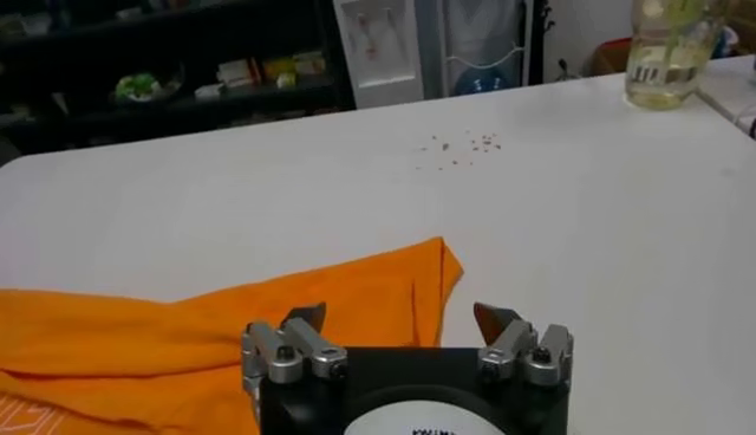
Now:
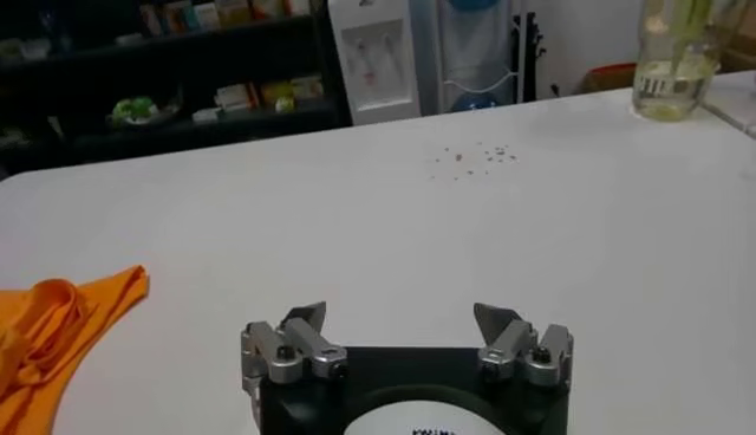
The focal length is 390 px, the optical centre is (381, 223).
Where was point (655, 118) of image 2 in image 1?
[647, 107]
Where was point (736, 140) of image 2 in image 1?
[725, 131]
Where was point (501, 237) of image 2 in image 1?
[480, 230]
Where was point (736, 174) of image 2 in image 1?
[720, 168]
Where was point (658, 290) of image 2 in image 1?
[626, 287]
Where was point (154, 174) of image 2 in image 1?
[150, 159]
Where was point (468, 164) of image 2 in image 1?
[455, 154]
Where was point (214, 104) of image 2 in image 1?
[216, 80]
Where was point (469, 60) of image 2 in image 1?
[475, 34]
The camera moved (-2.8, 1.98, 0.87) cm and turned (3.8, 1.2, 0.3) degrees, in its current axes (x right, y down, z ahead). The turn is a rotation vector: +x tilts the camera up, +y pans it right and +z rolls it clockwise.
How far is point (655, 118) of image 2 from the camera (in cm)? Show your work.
Match in image 1: (647, 107)
Lens distortion: small
Without the rotation = (647, 107) rotated by (-3.8, -1.2, -0.3) degrees = (630, 135)
Parallax in x = 630 - 655 = -25 px
Pixels from centre = 630 - 381 = 249 px
Depth = (focal length * move right - pixels from centre * move ahead) / parallax = (390 * (-2.8) - 249 * 0.87) / (-25) = (-1092 - 216.63) / (-25) = -1308.63 / (-25) = 52.3 cm
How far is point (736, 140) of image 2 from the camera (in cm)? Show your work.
Match in image 1: (725, 131)
Lens distortion: small
Without the rotation = (725, 131) rotated by (-3.8, -1.2, -0.3) degrees = (706, 158)
Parallax in x = 706 - 736 = -30 px
Pixels from centre = 706 - 381 = 325 px
Depth = (focal length * move right - pixels from centre * move ahead) / parallax = (390 * (-2.8) - 325 * 0.87) / (-30) = (-1092 - 282.75) / (-30) = -1374.75 / (-30) = 45.8 cm
